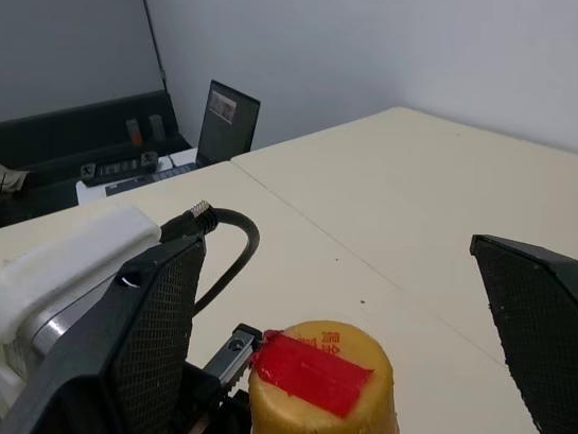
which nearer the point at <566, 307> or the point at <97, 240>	The point at <566, 307>.
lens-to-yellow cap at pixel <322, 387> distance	10 cm.
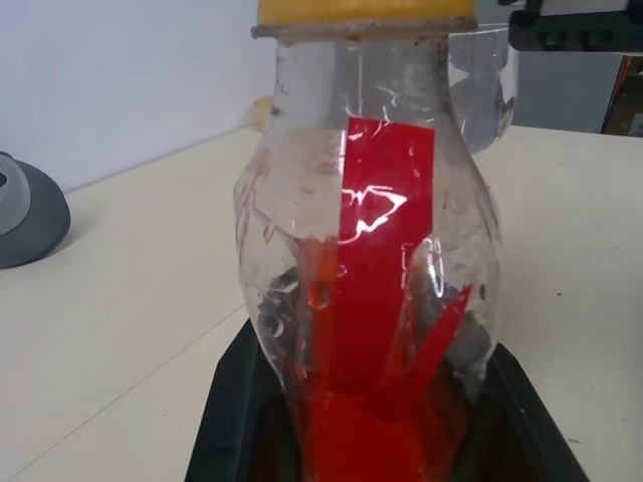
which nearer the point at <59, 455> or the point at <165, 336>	The point at <59, 455>.
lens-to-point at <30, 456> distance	22 cm.
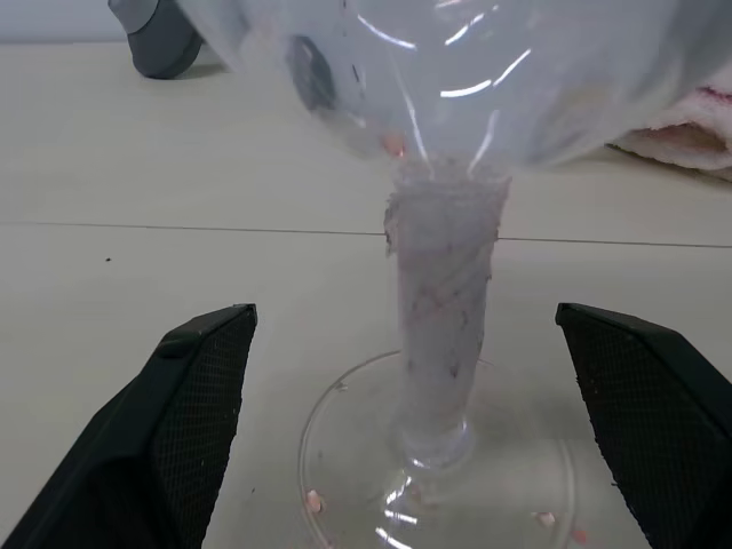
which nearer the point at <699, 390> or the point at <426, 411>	The point at <699, 390>.
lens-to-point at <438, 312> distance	8 cm.
